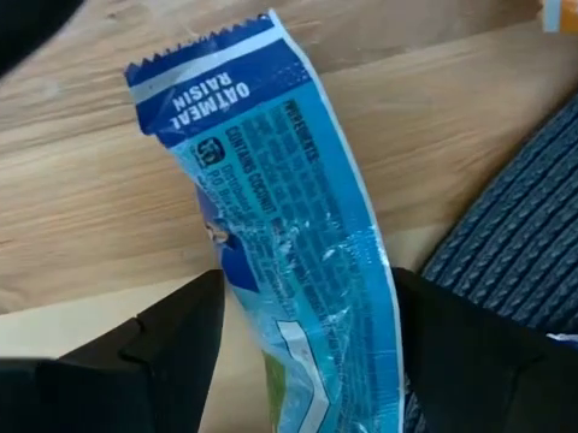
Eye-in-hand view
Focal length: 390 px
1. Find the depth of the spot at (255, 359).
about 12.2 centimetres
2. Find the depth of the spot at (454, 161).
about 10.0 centimetres
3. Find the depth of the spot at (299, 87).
about 6.8 centimetres
